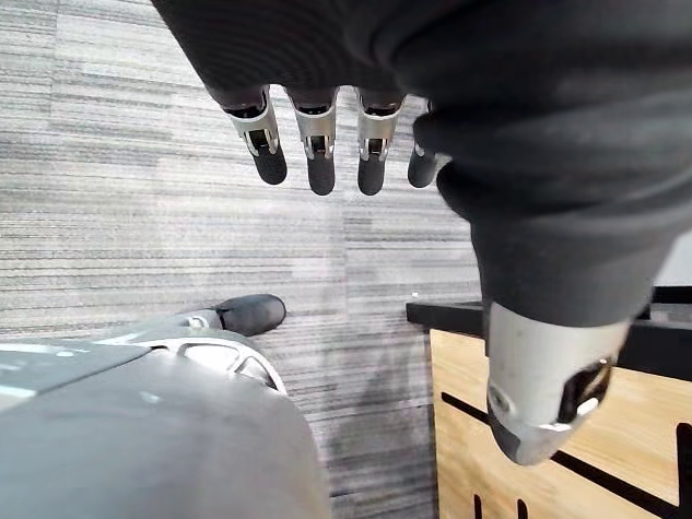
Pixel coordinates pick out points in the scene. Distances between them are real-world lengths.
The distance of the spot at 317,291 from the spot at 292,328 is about 8.2 centimetres.
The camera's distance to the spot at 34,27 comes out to 54.1 centimetres.
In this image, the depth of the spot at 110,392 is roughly 13.6 centimetres.
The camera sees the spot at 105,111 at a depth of 55.8 centimetres.
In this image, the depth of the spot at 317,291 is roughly 62.1 centimetres.
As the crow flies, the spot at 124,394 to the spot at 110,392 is 0.6 centimetres.
